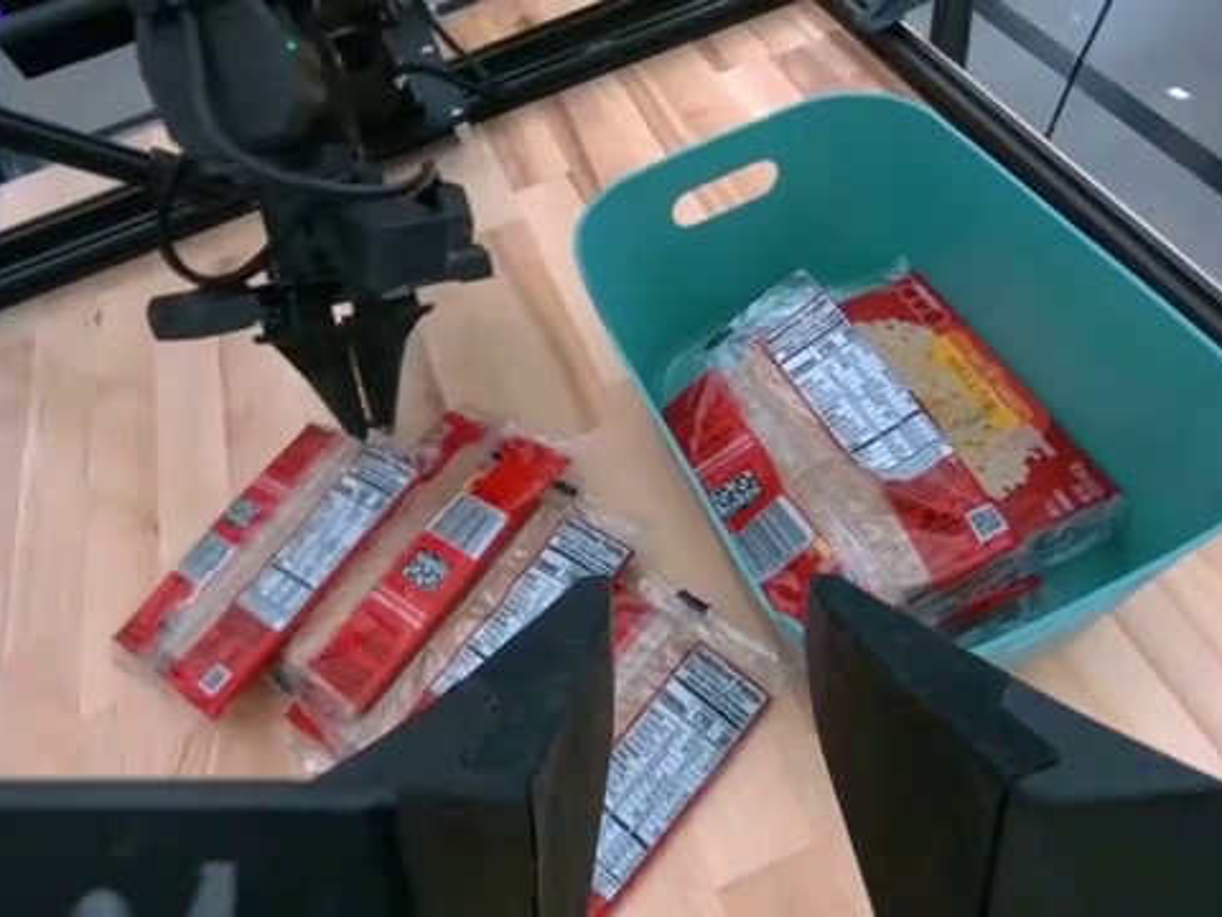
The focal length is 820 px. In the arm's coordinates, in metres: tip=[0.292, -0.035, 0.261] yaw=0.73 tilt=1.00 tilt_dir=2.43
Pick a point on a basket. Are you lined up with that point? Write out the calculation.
Basket: at (887, 192)
Going straight down, the gripper lands at: (788, 904)
Offset right in the picture ≈ 0.086 m
Offset up in the picture ≈ 0.320 m
Picture right, in the arm's axes = (cos(yaw), sin(yaw)) = (cos(0.73), sin(0.73)) = (0.745, 0.667)
Picture up, in the arm's axes = (-sin(yaw), cos(yaw)) = (-0.667, 0.745)
Move = offset right × picture right + offset up × picture up = 0.086 × (0.745, 0.667) + 0.320 × (-0.667, 0.745) = (-0.149, 0.296) m
Target = tip + move = (0.292, -0.035) + (-0.149, 0.296) = (0.143, 0.261) m
Distance to move = √((-0.149)² + 0.296²) = 0.331 m
Lined up (within 0.02 m)? 0.331 ≥ 0.02, so no
